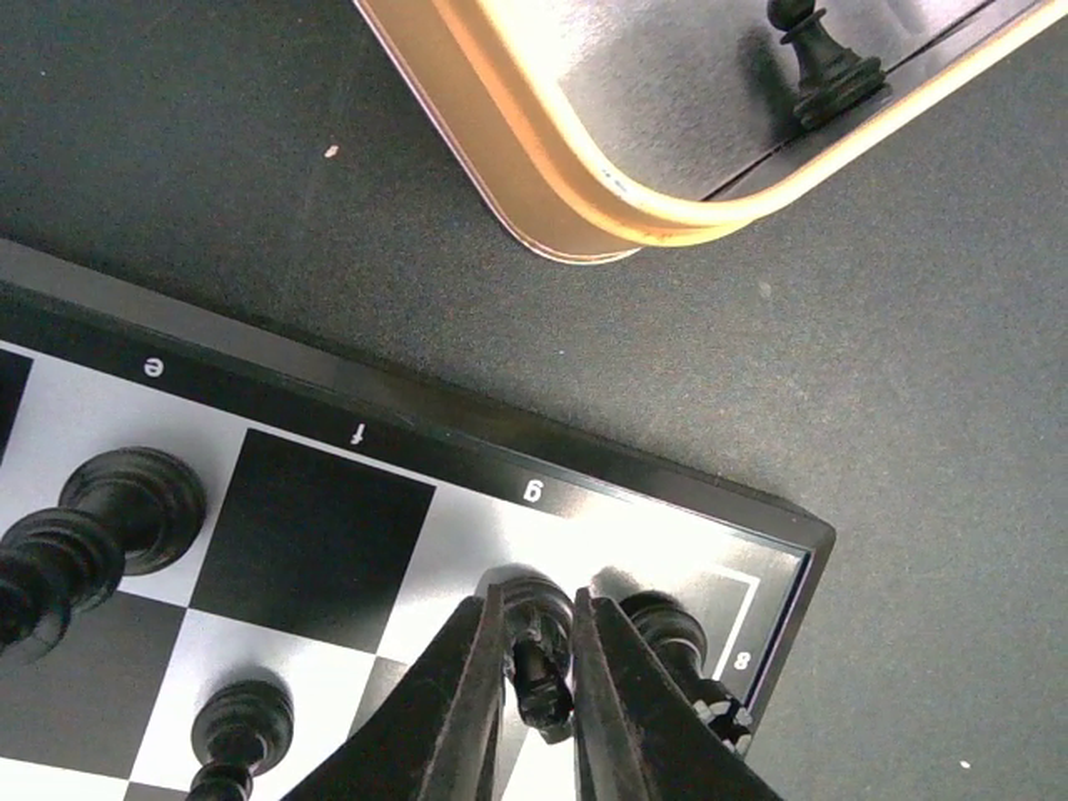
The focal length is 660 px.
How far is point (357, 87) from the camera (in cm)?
11.4
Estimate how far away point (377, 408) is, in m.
0.106
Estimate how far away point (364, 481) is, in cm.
10.7
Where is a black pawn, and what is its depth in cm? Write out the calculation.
Position in the image: (242, 730)
Edges: (192, 738), (290, 745)
Apparent span = √((290 − 192)² + (745 − 738)²) = 98 px
Actual span ≈ 1.5 cm
Depth = focal length × actual span ÷ apparent span = 660 × 1.5 ÷ 98 = 10.1 cm
